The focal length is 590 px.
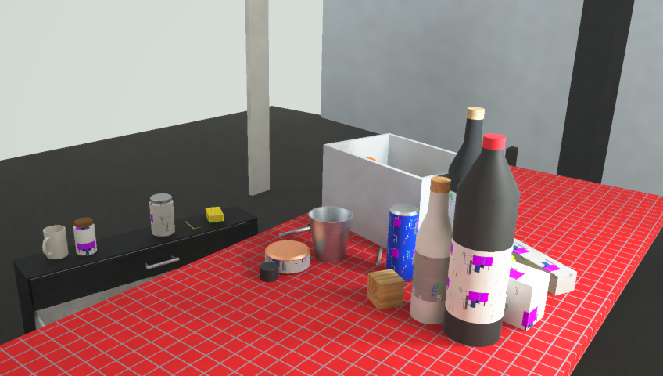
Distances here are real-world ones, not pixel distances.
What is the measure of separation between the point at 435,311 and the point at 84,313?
55.6 cm

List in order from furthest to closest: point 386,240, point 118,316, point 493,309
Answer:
point 386,240 > point 118,316 > point 493,309

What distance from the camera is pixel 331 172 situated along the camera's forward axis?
1.30 meters

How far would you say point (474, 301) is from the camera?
2.816ft

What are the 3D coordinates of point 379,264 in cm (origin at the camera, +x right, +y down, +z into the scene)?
(9.2, 14.5, 112.8)

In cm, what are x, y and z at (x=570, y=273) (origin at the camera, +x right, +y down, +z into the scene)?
(41.8, 15.0, 103.6)

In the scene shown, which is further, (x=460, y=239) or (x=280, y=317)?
(x=280, y=317)

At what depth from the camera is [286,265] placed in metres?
1.07

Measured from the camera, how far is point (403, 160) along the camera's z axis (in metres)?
1.39

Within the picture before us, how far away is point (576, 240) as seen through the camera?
50.08 inches

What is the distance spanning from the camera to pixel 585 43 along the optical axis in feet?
8.70

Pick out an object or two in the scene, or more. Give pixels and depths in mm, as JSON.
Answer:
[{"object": "cup", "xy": [330, 233], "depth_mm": 1105}, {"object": "bottle", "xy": [432, 256], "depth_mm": 901}, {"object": "can", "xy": [288, 256], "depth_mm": 1076}, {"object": "cube", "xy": [385, 289], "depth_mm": 967}]

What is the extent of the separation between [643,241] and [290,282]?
0.78 m

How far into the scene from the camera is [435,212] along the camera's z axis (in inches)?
35.16

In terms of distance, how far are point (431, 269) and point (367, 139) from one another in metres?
0.53

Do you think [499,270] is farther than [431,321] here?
No

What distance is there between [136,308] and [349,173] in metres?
0.51

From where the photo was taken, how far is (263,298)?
39.34 inches
